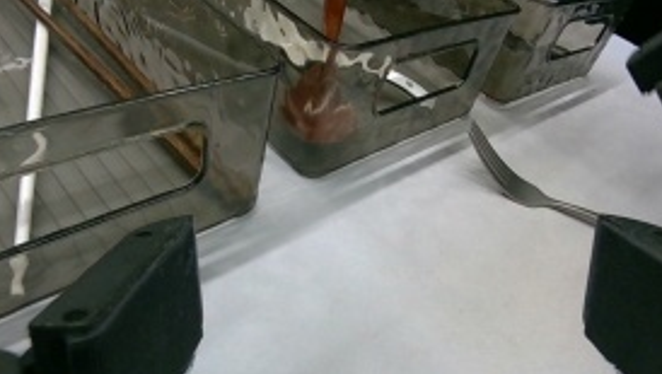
Measured from the camera, the spot at pixel [467, 1] is 337 mm away.
The straight-line distance between the spot at pixel [25, 112] and the spot at pixel [467, 1] is 262 mm.
From the viewpoint of this photo, the spot at pixel [25, 112] is 265 mm away.
